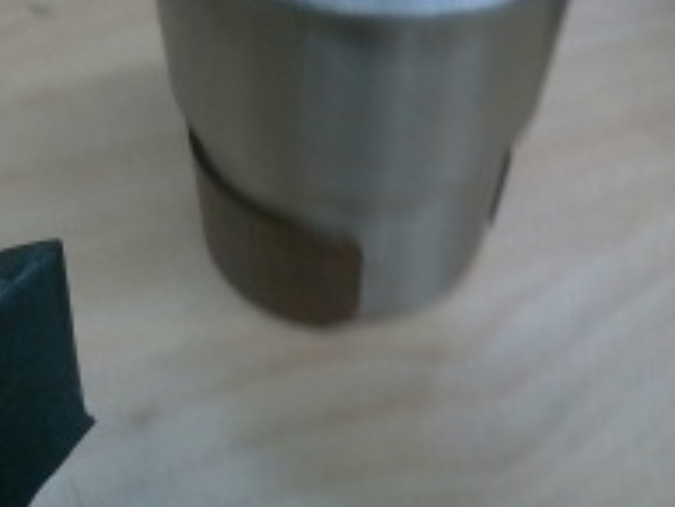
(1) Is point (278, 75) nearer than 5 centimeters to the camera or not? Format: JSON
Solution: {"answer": false}
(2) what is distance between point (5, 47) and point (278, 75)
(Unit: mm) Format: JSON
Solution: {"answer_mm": 147}
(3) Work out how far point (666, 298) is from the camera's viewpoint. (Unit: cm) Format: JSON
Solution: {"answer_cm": 17.4}
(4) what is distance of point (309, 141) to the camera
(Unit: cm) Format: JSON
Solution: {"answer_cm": 12.0}
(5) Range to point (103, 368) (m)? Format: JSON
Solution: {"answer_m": 0.160}
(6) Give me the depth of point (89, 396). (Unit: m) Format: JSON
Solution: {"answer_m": 0.157}
